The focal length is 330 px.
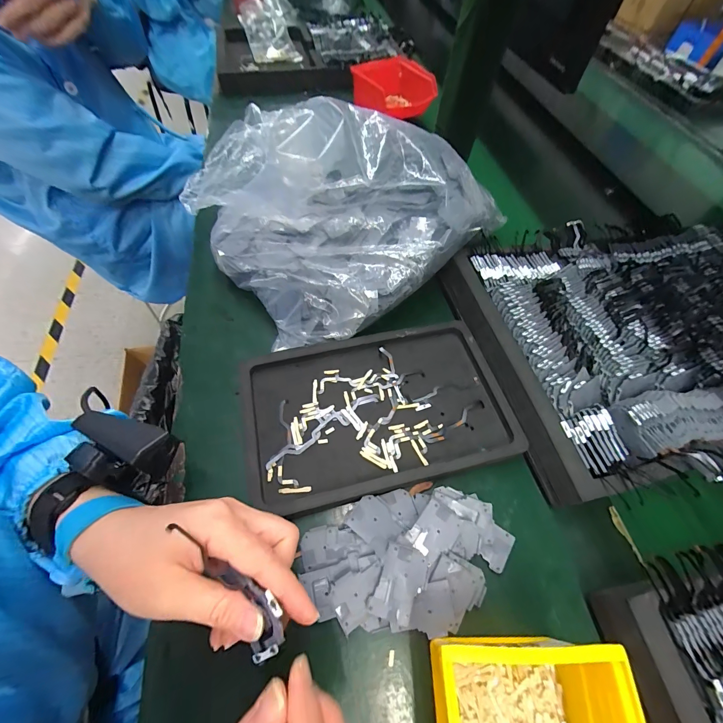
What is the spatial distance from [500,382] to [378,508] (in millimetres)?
164

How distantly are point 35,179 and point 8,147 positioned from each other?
58 millimetres

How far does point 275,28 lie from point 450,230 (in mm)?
2652

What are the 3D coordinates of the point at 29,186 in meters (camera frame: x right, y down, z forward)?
(-0.684, -0.360, 0.682)

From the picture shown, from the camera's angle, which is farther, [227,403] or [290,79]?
[290,79]

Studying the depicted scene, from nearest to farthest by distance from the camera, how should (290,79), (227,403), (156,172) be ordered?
(227,403) < (156,172) < (290,79)

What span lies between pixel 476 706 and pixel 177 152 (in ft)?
3.813

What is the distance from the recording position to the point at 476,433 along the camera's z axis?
31.4 cm

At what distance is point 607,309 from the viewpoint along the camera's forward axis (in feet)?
1.233

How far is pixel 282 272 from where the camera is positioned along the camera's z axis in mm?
368

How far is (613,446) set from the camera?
0.281m

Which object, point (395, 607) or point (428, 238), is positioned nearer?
point (395, 607)

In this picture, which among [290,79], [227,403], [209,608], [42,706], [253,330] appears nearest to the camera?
[209,608]

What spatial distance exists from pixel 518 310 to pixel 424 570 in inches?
10.35

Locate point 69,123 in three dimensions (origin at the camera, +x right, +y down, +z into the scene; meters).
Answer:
(-0.572, -0.467, 0.649)

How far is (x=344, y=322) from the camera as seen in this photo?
1.174ft

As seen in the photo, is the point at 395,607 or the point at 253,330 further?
the point at 253,330

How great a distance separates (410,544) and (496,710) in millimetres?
112

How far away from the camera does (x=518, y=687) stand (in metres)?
0.228

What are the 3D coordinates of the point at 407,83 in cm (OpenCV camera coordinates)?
(11.4, -68.8, 82.0)

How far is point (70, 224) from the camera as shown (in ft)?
2.512

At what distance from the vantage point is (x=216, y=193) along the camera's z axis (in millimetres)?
412

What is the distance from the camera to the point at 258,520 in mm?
206
